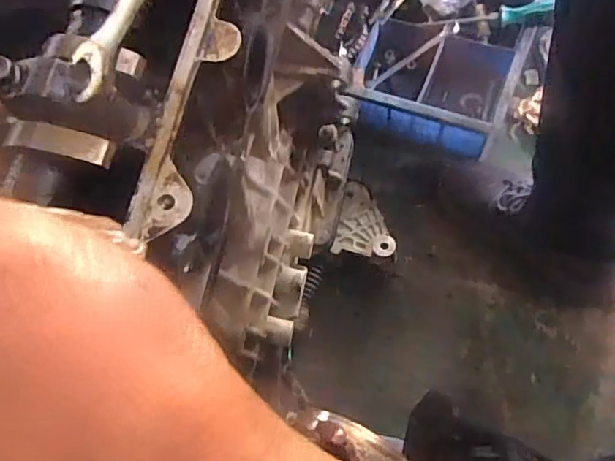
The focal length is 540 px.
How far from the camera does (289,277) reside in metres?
0.505

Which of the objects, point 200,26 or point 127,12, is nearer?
point 127,12

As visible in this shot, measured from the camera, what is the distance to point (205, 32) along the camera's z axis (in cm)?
22.3

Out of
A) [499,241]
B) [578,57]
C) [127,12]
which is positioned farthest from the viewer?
[499,241]

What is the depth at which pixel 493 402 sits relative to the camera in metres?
0.653

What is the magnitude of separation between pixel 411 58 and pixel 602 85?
1.280 feet

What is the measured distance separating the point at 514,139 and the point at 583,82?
34.0cm

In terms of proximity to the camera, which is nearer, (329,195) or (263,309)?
(263,309)

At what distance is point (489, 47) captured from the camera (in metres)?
0.780

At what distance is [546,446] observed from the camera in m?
0.626

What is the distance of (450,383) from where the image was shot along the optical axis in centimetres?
66.7

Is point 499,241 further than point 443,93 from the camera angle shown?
No

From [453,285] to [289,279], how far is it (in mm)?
294

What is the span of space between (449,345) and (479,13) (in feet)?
1.626

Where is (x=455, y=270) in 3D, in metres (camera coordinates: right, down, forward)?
(0.198, 0.054, 0.712)

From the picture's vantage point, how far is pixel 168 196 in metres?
0.199

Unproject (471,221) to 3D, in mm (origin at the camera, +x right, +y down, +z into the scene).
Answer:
(219, -13, 715)

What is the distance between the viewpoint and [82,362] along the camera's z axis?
8.9cm

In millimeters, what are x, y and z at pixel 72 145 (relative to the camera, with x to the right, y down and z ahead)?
(-80, -29, 187)

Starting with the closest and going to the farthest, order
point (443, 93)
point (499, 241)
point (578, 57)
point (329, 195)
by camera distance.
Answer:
1. point (578, 57)
2. point (329, 195)
3. point (499, 241)
4. point (443, 93)

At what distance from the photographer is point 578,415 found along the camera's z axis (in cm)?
64.1

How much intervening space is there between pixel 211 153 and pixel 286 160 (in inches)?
8.92

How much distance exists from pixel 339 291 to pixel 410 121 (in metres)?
0.252
